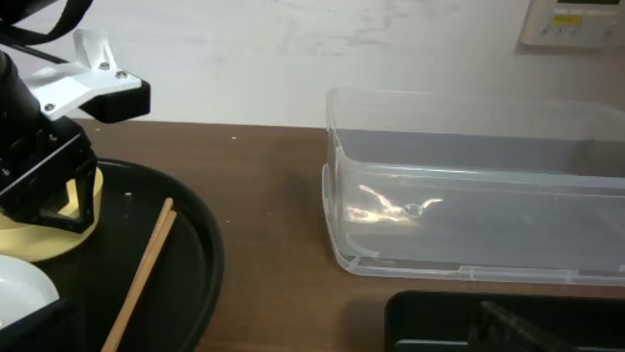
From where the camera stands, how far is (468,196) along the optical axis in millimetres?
316

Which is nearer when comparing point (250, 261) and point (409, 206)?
point (409, 206)

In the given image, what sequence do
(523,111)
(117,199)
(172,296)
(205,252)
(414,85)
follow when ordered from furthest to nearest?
1. (414,85)
2. (523,111)
3. (117,199)
4. (205,252)
5. (172,296)

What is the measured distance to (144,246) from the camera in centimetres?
35.2

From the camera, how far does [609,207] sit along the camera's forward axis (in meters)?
0.325

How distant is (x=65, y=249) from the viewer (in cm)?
32.7

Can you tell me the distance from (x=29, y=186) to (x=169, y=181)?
0.605ft

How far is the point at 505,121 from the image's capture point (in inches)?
19.43

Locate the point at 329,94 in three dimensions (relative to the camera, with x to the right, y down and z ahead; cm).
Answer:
(1.8, -8.8, 43.8)

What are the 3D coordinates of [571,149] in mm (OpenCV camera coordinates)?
(314, -33, 520)

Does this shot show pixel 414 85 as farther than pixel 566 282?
Yes

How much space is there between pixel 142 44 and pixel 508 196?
1.604 ft

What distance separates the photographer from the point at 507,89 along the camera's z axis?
0.617 metres

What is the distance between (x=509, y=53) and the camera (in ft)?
1.935

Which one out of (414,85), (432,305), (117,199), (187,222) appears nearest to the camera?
(432,305)

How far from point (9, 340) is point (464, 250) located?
0.344 m

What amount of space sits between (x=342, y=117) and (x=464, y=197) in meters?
0.191

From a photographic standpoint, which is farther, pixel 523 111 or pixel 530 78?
pixel 530 78

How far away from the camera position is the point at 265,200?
44.3 cm

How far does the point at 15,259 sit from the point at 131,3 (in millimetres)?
372

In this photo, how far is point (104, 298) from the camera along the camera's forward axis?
11.69 inches

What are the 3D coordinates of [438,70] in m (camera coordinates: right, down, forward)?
(0.179, -0.151, 0.595)

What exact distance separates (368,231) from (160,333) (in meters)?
0.178
